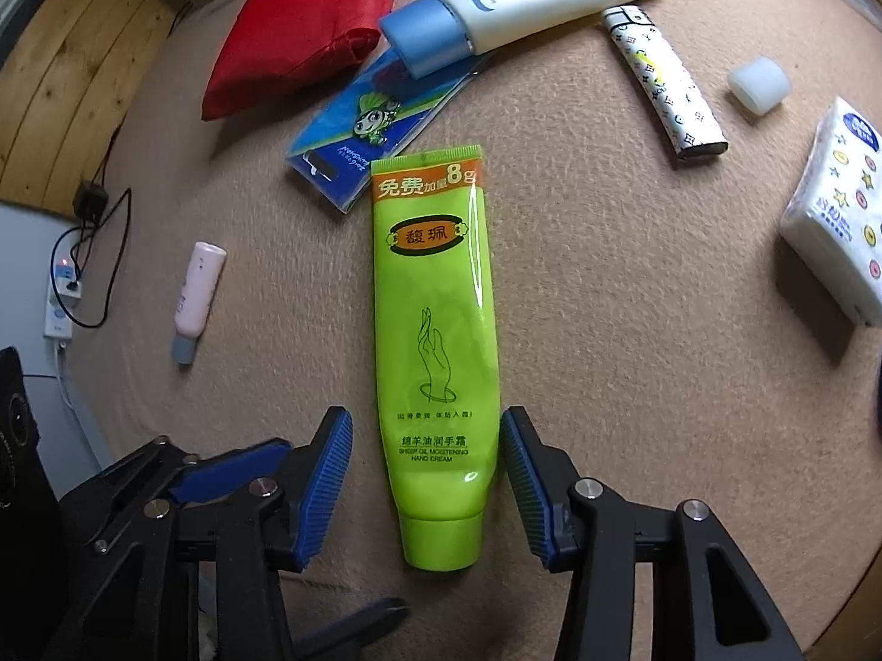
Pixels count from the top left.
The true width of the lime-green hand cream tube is 4.2 centimetres.
